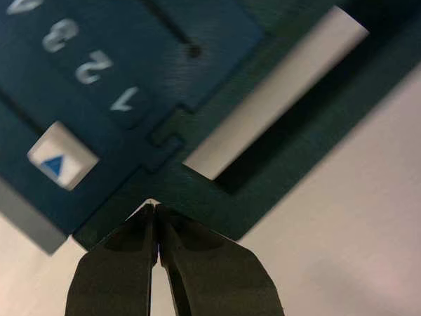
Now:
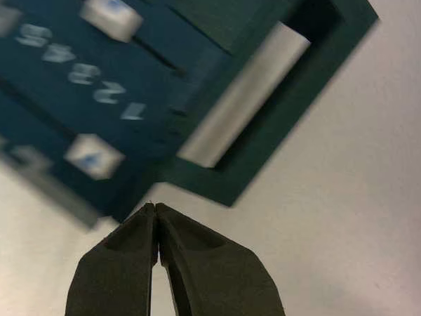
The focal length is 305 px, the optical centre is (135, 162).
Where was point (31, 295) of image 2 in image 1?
[10, 288]
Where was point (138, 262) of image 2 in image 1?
on the gripper
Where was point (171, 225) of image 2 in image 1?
on the gripper
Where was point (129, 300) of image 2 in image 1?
on the gripper
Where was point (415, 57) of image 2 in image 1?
out of view
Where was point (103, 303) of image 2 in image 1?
on the gripper
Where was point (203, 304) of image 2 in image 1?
on the gripper
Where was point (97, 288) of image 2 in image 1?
on the gripper
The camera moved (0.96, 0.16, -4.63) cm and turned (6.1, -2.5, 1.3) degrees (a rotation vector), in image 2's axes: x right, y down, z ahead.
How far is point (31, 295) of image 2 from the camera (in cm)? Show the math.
Match in image 1: (10, 288)
Lens distortion: small
Without the rotation = (10, 288) rotated by (-6.1, 2.5, -1.3) degrees = (23, 328)
Parallax in y = 328 - 295 = 33 px
Pixels from centre = 328 - 162 = 166 px
Depth = (focal length * move down - pixels from centre * move ahead) / parallax = (305 * 0.16 - 166 * (-4.63)) / 33 = (48.8 - (-768.58)) / 33 = 817.38 / 33 = 24.8 cm
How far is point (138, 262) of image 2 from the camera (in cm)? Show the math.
Match in image 1: it moves with the camera, so can't triangulate
Depth: about 8.2 cm
